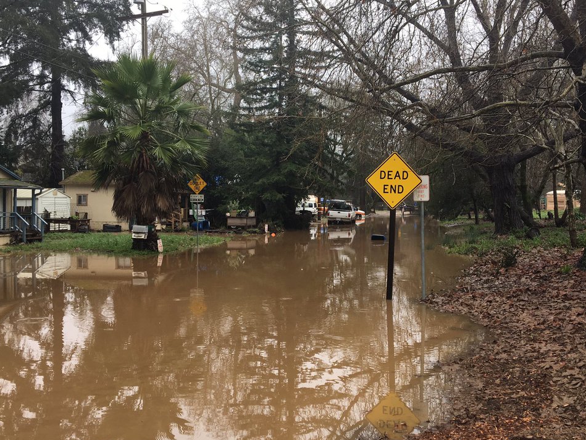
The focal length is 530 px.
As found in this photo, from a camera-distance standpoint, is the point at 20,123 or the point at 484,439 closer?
the point at 484,439

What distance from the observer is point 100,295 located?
504 inches

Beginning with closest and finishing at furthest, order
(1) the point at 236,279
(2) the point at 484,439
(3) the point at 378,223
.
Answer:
(2) the point at 484,439 → (1) the point at 236,279 → (3) the point at 378,223

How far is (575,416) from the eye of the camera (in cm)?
450

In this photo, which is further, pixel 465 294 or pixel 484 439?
pixel 465 294

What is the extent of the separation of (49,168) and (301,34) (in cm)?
3187

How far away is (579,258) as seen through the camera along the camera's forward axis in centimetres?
1236

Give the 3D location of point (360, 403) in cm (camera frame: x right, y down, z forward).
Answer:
(75, 203, 581)

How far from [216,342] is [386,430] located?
13.1ft

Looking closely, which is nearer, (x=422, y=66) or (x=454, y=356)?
(x=454, y=356)

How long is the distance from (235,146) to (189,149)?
687 inches

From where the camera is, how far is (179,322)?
32.3 feet

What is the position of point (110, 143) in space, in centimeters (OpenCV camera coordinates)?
(-703, -296, 2030)

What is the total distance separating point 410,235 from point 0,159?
93.9 feet

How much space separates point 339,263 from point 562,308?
10922mm

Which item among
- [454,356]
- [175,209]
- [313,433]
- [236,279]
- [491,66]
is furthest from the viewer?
[175,209]

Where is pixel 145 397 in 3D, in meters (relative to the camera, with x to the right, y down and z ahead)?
(-1.69, 2.03, 6.05)

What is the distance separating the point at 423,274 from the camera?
36.7 feet

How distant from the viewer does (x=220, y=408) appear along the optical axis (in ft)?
18.9

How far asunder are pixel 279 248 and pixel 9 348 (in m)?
17.8

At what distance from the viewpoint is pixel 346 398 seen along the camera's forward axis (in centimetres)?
597

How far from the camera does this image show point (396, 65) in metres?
10.6

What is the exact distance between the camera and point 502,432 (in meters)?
4.39
